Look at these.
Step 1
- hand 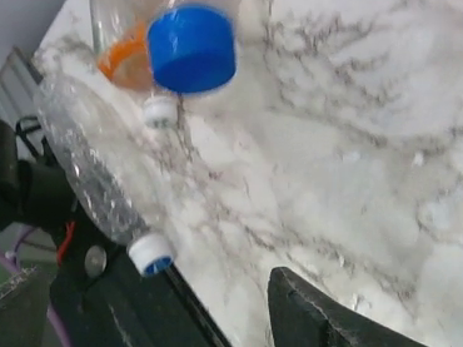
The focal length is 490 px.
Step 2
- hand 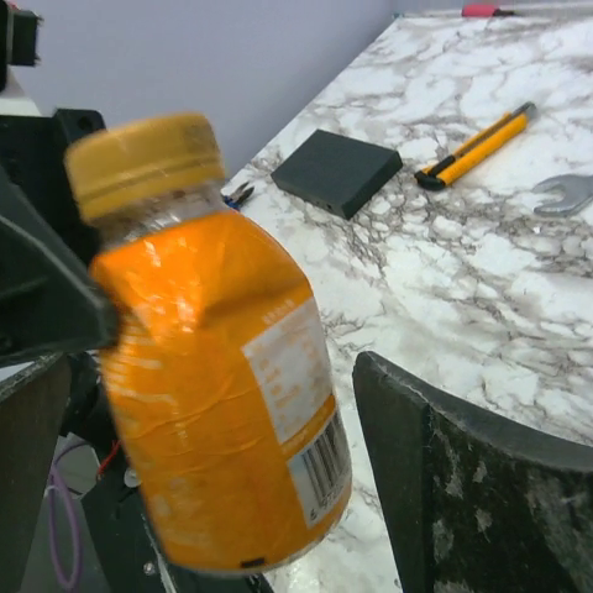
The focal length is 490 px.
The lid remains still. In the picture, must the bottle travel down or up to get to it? Up
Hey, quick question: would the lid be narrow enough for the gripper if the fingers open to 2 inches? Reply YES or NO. YES
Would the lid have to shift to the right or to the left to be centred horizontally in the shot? Right
